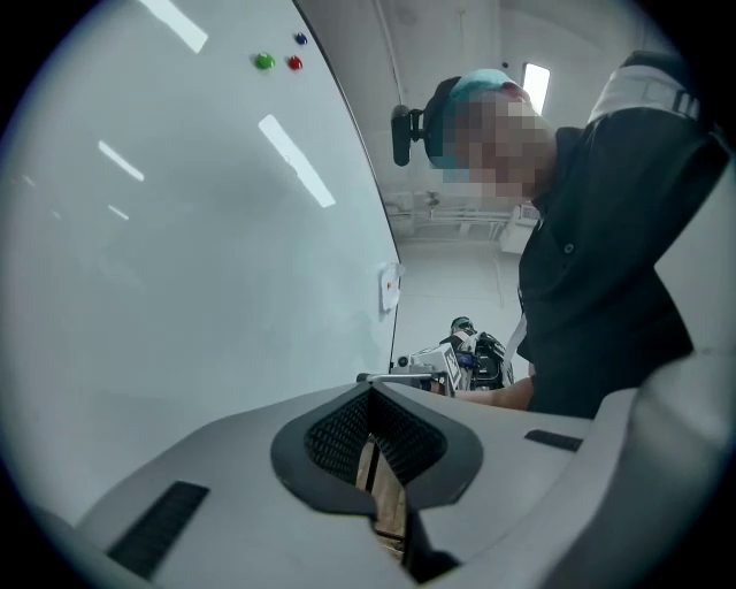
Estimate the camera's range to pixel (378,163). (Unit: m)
1.66

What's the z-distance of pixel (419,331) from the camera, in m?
2.21

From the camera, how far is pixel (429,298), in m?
2.35

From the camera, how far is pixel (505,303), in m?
2.02

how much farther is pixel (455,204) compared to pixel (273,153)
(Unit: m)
1.84

